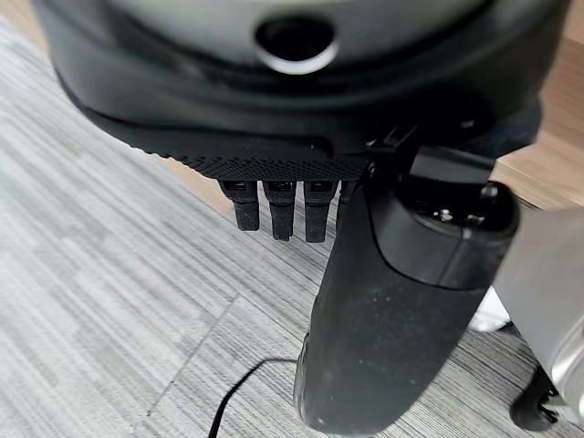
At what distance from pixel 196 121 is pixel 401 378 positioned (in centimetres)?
8.0

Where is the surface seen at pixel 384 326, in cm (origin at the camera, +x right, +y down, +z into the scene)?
(1.7, 2.2, 6.2)

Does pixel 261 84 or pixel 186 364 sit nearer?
pixel 261 84

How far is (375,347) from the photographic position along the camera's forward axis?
0.066m

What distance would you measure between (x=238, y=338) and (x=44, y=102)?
90.5cm

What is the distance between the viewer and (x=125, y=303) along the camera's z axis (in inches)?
24.80

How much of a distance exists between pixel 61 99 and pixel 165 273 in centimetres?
64.7

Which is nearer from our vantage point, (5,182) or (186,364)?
(186,364)

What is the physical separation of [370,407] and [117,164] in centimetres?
85.2

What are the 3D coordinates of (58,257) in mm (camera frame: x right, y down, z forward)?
(-604, 70, 675)

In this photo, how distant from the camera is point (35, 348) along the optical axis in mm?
621

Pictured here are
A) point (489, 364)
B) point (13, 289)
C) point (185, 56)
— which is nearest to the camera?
point (185, 56)

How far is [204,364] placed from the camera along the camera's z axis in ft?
1.908

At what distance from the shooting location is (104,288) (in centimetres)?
64.4

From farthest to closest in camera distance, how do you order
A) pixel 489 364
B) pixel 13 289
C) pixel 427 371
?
pixel 13 289, pixel 489 364, pixel 427 371

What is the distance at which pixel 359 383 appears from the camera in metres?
0.081

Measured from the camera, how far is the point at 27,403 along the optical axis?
1.933 ft

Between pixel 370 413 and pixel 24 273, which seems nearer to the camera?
pixel 370 413

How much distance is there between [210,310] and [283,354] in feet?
0.610

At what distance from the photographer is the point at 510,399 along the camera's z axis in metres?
0.518

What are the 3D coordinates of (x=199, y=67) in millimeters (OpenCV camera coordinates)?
(-17, -26, 44)

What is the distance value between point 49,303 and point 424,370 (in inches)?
34.09

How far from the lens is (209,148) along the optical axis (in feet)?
0.204
